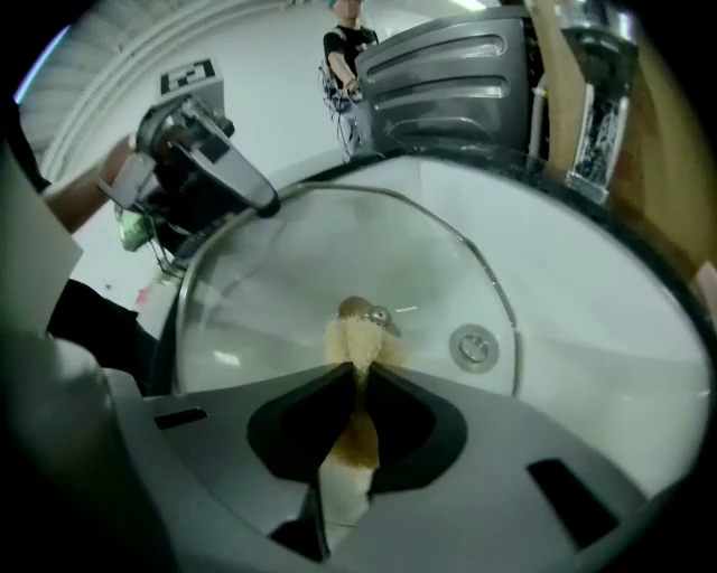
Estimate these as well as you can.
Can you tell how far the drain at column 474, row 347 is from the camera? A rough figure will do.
17cm
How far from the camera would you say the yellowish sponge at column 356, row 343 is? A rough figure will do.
11cm
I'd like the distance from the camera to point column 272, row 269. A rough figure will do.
20cm
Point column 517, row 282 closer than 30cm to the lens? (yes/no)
yes
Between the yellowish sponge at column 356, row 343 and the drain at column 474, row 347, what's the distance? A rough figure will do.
15cm
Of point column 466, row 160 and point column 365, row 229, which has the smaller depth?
point column 466, row 160
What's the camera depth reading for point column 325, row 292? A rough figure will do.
20cm
